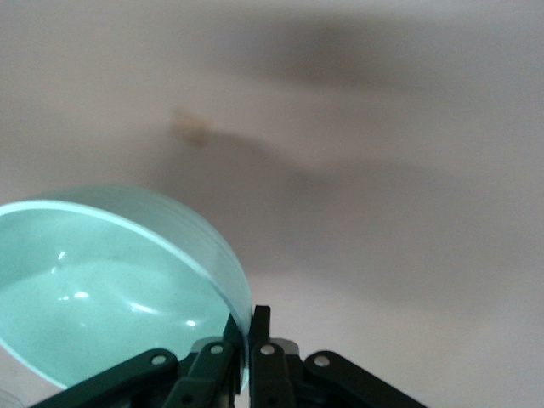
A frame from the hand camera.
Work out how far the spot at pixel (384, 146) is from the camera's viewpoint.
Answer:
22.3 cm or so.
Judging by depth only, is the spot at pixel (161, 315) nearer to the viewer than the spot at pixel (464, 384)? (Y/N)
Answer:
Y
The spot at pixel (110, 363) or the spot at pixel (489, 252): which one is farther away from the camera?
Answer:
The spot at pixel (489, 252), it's more distant.
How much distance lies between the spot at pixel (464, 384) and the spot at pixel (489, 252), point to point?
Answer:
I'd say 17.3 cm.
